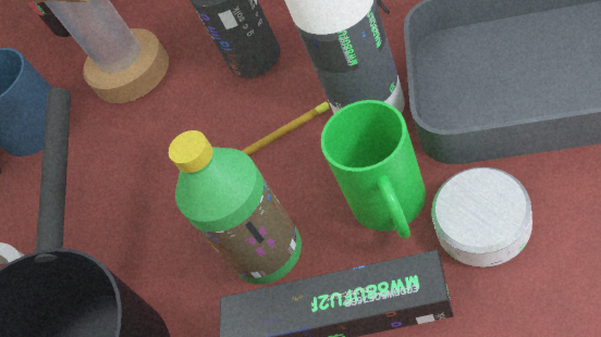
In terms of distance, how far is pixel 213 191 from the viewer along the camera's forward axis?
1.732 ft

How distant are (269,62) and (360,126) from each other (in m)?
0.207

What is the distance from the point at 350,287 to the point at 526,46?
326 millimetres

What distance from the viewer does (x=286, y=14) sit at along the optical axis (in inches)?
32.75

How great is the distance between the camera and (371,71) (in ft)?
2.031

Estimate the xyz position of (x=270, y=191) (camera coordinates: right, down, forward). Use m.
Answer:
(-0.025, 0.020, 0.580)

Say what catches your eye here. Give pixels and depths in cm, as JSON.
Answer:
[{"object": "pen", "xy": [286, 128], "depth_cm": 71.9}, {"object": "bottle", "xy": [234, 209], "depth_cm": 53.5}, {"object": "box", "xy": [334, 307], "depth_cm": 55.7}]

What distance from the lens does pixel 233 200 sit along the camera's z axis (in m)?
0.533

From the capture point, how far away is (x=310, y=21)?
566 millimetres

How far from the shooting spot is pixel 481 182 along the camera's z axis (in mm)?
580

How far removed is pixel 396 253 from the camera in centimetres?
60.7

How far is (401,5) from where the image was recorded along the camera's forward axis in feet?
2.562

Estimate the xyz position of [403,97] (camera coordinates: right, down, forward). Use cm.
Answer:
(10.7, -7.4, 69.5)
